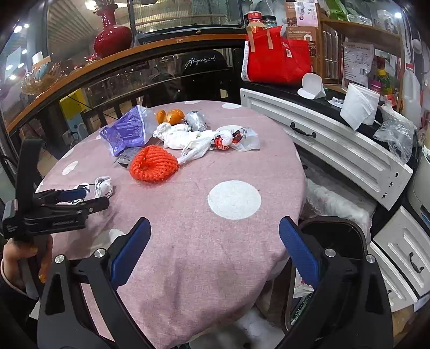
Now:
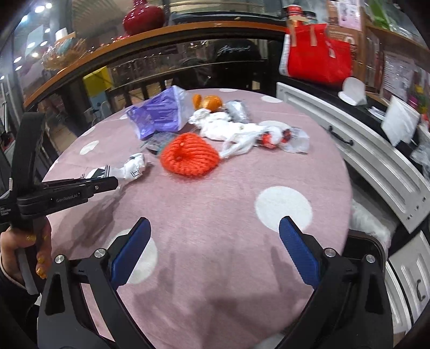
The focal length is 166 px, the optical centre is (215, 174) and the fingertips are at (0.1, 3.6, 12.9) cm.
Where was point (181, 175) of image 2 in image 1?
[146, 181]
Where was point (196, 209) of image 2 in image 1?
[159, 207]
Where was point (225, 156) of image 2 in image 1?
[183, 161]
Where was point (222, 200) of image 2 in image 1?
[180, 197]
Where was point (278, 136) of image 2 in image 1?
[229, 138]
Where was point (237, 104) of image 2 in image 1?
[194, 115]
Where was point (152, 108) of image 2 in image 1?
[121, 127]
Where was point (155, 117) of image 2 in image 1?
[124, 135]
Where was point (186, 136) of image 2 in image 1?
[149, 148]
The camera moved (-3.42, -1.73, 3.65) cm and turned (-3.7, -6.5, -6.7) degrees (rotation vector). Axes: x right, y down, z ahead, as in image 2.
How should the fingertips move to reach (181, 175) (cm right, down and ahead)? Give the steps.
Same point in image 1: (146, 181)
Lens distortion: too large to triangulate
Depth by eye ≈ 24.0 cm
Right of the camera = (x - centre x) × depth / focal length = (181 - 215) × 24.0 / 166 = -4.9 cm
Down from the camera = (y - centre y) × depth / focal length = (175 - 174) × 24.0 / 166 = 0.1 cm
From the fingertips = (right, down, depth) - fingertips = (-4.9, 0.1, 24.0) - (0.1, 3.6, 12.9) = (-5.0, -3.5, 11.1) cm
Is that point where the fingertips would close? no
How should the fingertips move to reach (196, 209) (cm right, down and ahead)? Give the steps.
Same point in image 1: (159, 207)
Lens distortion: too large to triangulate
Depth by eye ≈ 19.3 cm
Right of the camera ≈ -2.3 cm
Down from the camera ≈ 4.2 cm
From the fingertips = (right, down, depth) - fingertips = (-2.3, 4.2, 19.3) - (0.1, 3.6, 12.9) = (-2.4, 0.6, 6.4) cm
Is that point where the fingertips would close? no
